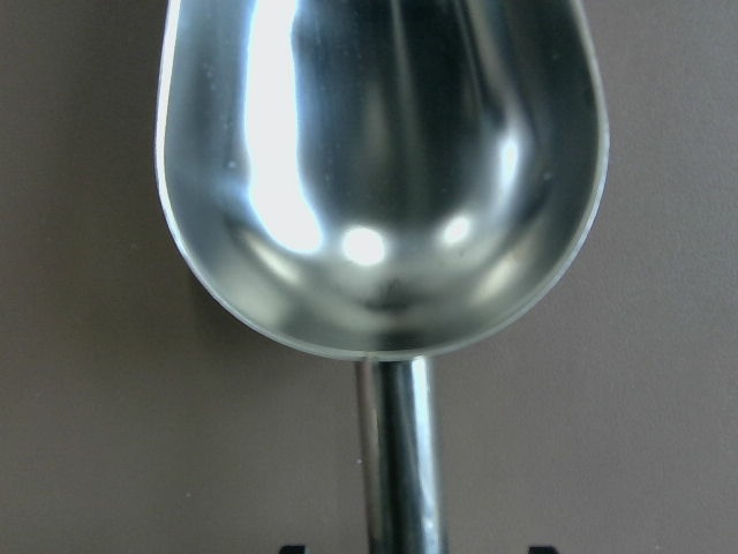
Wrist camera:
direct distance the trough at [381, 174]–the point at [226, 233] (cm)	4
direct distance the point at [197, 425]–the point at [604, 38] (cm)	17
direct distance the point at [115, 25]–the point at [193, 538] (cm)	16
